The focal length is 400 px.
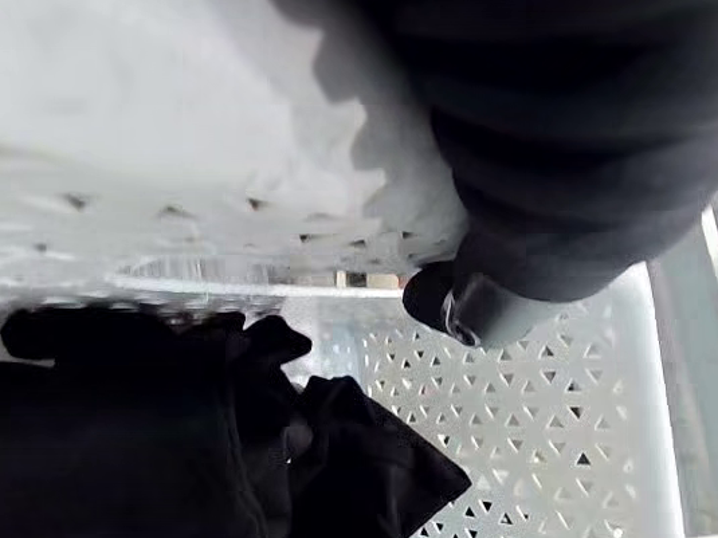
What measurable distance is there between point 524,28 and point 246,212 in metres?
0.049

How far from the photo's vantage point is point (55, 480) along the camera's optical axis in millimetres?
85

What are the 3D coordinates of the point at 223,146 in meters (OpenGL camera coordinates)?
(-0.018, 0.016, -0.055)

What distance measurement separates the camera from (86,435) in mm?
93

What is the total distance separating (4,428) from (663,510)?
21.1 centimetres

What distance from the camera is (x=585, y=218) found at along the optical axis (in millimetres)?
62

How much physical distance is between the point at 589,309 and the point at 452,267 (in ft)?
0.344

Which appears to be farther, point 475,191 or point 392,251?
point 392,251

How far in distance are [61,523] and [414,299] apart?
9.8cm

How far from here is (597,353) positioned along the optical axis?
0.174m

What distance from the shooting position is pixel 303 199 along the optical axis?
6.9cm

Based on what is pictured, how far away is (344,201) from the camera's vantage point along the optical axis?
73 mm

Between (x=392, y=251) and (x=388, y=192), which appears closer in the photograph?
(x=388, y=192)

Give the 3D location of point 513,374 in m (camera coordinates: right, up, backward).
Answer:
(0.076, -0.052, -0.199)

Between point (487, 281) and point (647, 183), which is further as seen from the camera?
point (487, 281)

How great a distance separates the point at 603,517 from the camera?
6.55 inches

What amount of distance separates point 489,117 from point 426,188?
2.4 centimetres

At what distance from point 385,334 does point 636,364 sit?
0.468 ft

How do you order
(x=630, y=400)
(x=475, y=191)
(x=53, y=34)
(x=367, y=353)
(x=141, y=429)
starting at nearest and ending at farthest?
(x=53, y=34), (x=475, y=191), (x=141, y=429), (x=630, y=400), (x=367, y=353)

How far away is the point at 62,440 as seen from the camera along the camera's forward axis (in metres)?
0.091

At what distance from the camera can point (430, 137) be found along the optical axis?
68 millimetres

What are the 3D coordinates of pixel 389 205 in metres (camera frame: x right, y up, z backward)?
(0.006, 0.012, -0.078)

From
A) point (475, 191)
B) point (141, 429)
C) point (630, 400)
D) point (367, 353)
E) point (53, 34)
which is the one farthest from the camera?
point (367, 353)
